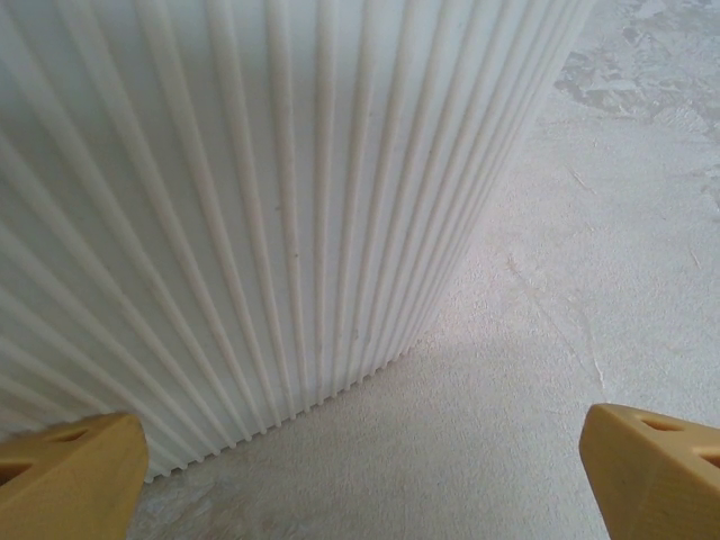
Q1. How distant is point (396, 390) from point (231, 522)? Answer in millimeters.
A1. approx 67mm

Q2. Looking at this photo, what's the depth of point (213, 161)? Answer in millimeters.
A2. 61mm, roughly.

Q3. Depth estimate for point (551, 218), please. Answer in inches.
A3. The camera is 8.3in from point (551, 218).

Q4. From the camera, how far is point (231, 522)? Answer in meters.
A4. About 0.131m.

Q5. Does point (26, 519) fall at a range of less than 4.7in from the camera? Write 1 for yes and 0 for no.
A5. 1

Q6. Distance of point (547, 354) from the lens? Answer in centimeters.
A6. Approximately 16.7cm.

